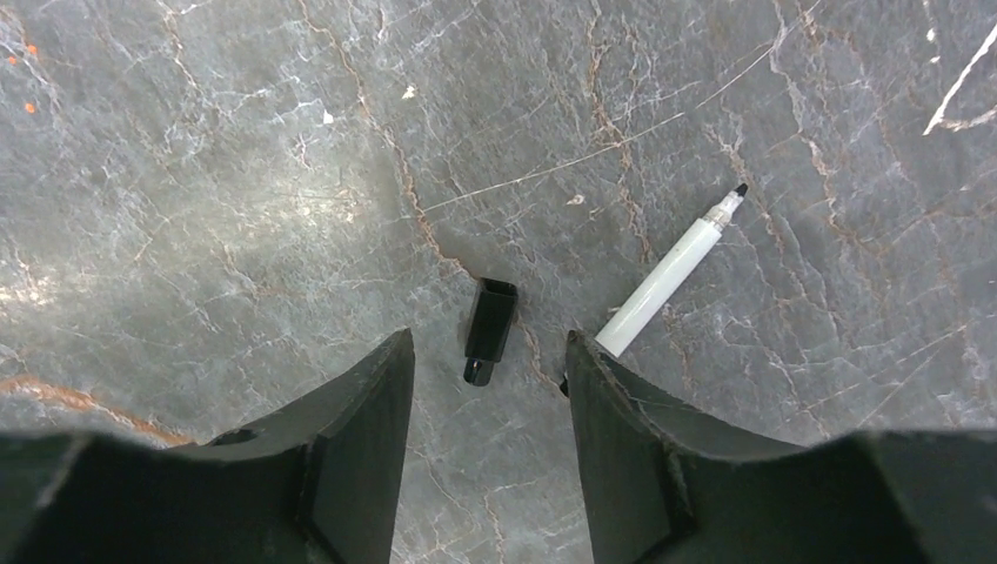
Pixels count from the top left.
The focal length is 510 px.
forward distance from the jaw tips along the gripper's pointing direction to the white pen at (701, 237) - 2.7 cm
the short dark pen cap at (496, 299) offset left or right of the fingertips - 0.2 cm right
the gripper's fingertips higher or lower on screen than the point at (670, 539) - higher
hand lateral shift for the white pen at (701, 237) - 6.4 cm right
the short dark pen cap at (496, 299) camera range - 15.4 cm
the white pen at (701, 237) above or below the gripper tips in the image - above
